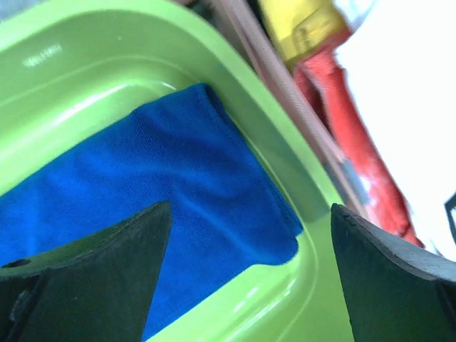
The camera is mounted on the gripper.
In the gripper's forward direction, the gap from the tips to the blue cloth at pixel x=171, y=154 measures 5.9 centimeters.
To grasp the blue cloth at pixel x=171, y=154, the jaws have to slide left.
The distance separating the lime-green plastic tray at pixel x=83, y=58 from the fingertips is 12.2 centimeters.
